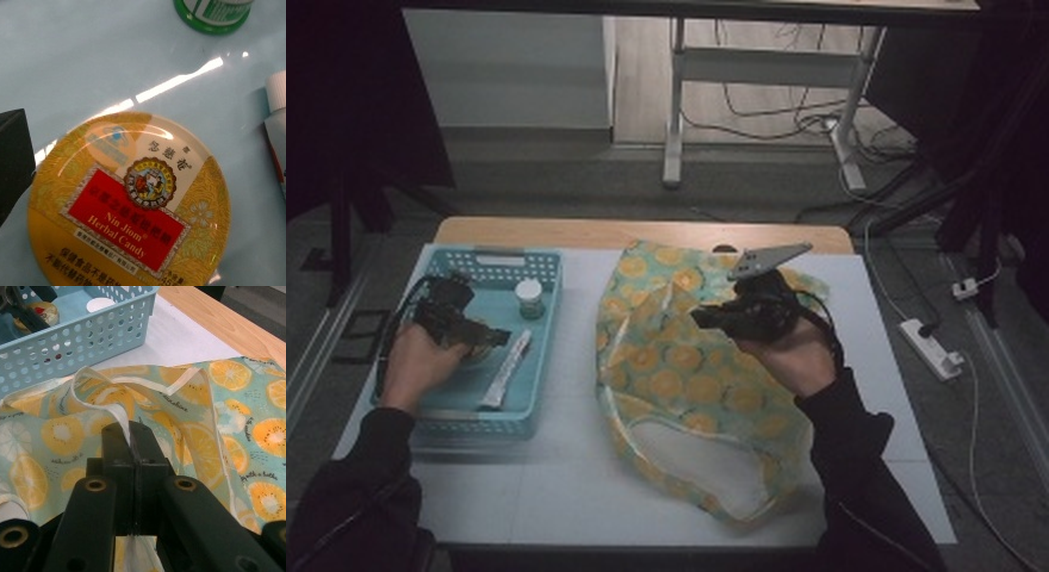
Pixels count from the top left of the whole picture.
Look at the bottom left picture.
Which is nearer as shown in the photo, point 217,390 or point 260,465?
point 260,465

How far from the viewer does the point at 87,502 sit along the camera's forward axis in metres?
0.063

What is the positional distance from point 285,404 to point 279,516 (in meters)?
0.129

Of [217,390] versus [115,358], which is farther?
[115,358]

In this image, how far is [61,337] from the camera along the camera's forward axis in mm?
286

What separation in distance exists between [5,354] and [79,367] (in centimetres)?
10.2

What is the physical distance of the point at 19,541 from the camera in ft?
0.173

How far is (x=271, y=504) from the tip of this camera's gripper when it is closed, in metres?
0.205

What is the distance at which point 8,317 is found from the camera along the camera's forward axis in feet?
1.331

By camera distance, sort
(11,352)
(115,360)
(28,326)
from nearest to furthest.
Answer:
(11,352)
(28,326)
(115,360)

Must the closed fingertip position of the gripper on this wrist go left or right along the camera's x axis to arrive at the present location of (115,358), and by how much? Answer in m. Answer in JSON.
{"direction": "left", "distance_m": 0.031}

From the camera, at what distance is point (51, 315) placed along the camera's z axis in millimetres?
371

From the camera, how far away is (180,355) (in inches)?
14.92

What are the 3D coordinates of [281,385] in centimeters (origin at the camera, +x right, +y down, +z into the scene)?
(16.2, -5.2, 33.6)

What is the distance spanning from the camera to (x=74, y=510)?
0.060 meters

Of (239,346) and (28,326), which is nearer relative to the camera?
(28,326)

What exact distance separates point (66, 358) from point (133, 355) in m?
0.102

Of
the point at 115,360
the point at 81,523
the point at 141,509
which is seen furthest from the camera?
the point at 115,360

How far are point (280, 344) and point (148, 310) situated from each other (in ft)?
0.737

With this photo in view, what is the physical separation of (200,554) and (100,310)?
294 millimetres

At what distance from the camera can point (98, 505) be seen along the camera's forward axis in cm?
6.2

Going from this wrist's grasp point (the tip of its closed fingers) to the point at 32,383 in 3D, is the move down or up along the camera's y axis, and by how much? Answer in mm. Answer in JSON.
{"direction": "up", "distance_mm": 65}

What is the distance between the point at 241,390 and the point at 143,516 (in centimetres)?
28.3

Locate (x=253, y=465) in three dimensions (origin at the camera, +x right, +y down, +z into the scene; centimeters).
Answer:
(10.9, 3.7, 28.2)

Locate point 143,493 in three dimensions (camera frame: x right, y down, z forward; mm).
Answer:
(0, 20, 81)

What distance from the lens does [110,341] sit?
336mm

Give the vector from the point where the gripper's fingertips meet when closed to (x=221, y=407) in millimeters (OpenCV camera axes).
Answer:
(98, -32, 205)
